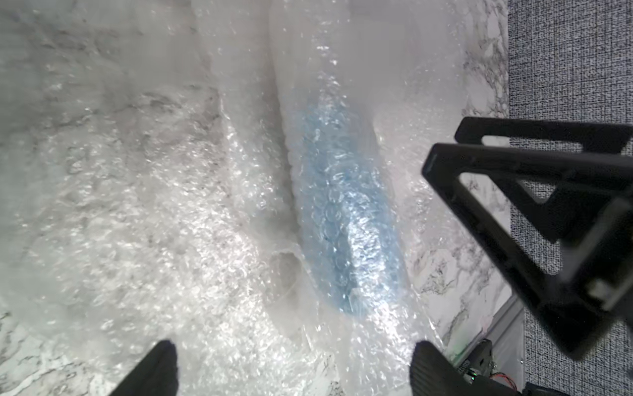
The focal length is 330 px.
Camera distance of pixel (258,360), in mm? Answer in JSON.
=> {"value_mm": 233}
Give the depth of pixel (619,62) relative to the camera. Measure in mm. Answer in JSON.
=> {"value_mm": 548}
Report the depth value at pixel (28,349). Measure in mm. Answer in JSON.
=> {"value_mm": 139}
Could you estimate how far pixel (509,171) is from the camera, in mm? Answer in JSON.
=> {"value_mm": 120}
Find the depth of pixel (37,278). Measure in mm. Answer in JSON.
=> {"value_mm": 139}
Pixel (258,360) is how far from pixel (509,171), in mm? Answer in JSON.
=> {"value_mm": 191}
Tell me the distance from the viewpoint to pixel (100,163). Measure in mm. Answer in JSON.
=> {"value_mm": 152}
